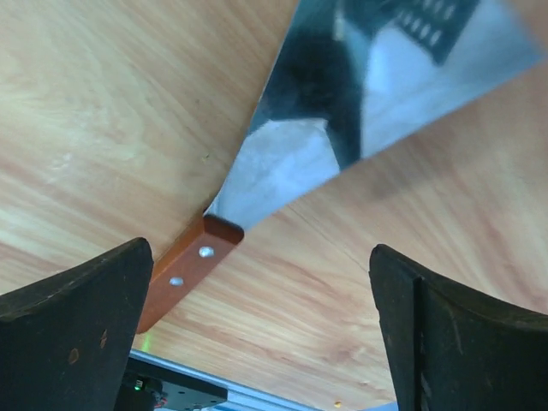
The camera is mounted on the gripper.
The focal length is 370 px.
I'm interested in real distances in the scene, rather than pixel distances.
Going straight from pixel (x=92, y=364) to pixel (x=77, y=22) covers 97 millimetres.
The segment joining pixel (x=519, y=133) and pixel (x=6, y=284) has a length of 272 millimetres.
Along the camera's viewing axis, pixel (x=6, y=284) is 214 millimetres out.
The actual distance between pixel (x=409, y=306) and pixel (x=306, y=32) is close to 84 millimetres.
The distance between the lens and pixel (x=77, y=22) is 106 millimetres.
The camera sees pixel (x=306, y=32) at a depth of 109 millimetres.
